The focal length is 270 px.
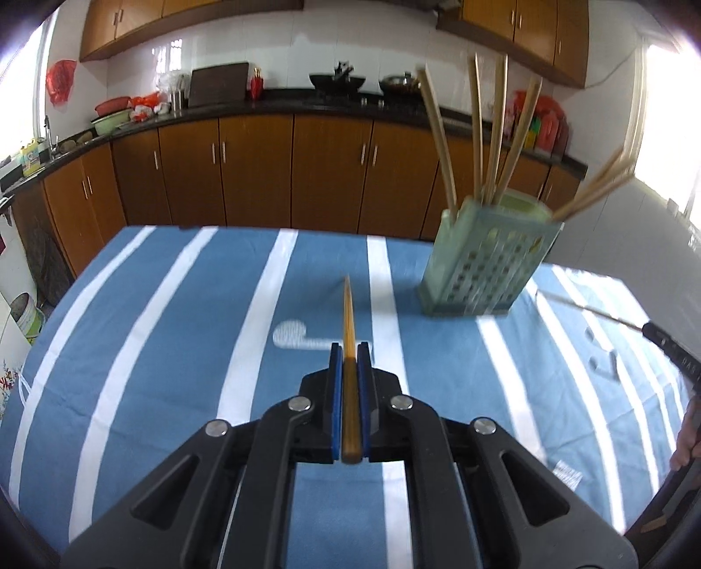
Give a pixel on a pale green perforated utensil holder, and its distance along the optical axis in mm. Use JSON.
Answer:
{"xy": [486, 258], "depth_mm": 237}

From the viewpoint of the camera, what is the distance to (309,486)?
14.7 cm

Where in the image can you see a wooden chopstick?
(348,315)

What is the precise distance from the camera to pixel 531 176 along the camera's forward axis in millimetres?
1250

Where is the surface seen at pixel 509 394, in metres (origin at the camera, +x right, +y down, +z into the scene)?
(0.157, 0.107, 0.215)

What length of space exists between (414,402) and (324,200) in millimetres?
1358

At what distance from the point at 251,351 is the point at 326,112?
117.1cm

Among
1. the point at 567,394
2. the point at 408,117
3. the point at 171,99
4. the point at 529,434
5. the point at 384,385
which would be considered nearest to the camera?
the point at 384,385

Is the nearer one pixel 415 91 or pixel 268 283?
pixel 268 283

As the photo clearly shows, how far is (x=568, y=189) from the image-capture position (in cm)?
128.9

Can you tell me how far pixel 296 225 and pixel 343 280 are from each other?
1.188 meters

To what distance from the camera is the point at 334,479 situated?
0.153 m

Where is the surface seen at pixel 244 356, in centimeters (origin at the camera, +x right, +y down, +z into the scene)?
(-9.4, 6.4, 22.2)

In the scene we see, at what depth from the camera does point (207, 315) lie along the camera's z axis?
249mm

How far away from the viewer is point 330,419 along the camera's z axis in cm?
7.1

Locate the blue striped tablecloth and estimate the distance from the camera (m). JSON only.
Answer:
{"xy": [175, 328], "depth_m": 0.230}

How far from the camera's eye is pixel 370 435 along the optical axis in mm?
67

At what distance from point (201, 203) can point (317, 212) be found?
657mm

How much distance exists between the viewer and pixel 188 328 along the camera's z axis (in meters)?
0.233
